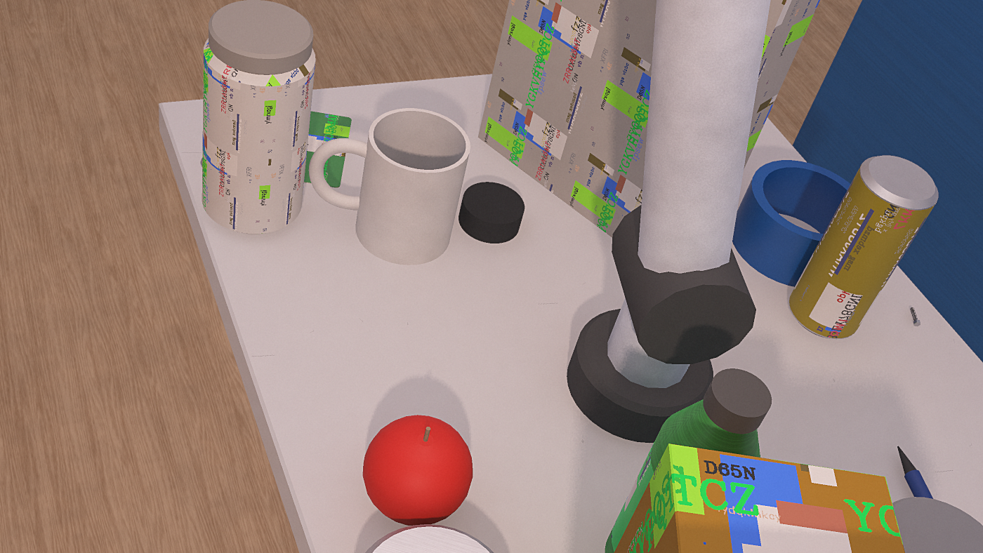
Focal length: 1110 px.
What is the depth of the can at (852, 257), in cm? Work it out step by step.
Real span ≈ 13.9 cm
Edges: (807, 330), (912, 162)
Span in the image = √((912 − 807)² + (330 − 162)²) = 198 px
Depth = focal length × real span / span in the image = 1110 × 13.9 / 198 = 77.9 cm
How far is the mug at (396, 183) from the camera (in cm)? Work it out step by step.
Real span ≈ 10.3 cm
Edges: (310, 164), (458, 197)
Span in the image = √((458 − 310)² + (197 − 164)²) = 152 px
Depth = focal length × real span / span in the image = 1110 × 10.3 / 152 = 75.2 cm
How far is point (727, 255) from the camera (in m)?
0.62
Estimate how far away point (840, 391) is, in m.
0.77
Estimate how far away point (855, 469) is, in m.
0.72
